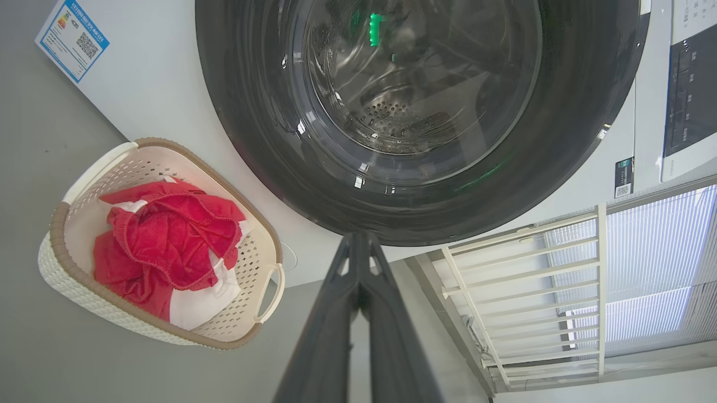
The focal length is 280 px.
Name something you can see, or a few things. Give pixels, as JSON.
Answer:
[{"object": "white railing", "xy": [526, 279]}]

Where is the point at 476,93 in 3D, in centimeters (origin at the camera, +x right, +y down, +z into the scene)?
(15.2, -12.9, 34.5)

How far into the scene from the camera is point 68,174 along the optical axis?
14.81 inches

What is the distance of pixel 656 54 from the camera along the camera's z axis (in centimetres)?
28.1

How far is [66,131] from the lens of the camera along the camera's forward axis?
39.1 cm

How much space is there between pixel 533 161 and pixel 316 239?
1.209 ft

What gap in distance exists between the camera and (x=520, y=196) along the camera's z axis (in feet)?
1.169

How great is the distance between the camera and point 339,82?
380 mm

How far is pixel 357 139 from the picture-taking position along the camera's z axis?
0.416 metres

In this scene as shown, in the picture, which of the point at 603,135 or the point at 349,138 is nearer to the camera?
the point at 603,135

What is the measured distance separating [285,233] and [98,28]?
405 millimetres

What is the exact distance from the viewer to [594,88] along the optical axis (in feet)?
0.912

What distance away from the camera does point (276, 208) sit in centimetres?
48.3

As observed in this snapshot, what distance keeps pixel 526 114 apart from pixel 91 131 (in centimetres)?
63.8

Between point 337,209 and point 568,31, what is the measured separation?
1.125 feet

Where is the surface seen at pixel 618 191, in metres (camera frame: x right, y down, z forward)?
(0.379, -0.005, 0.382)
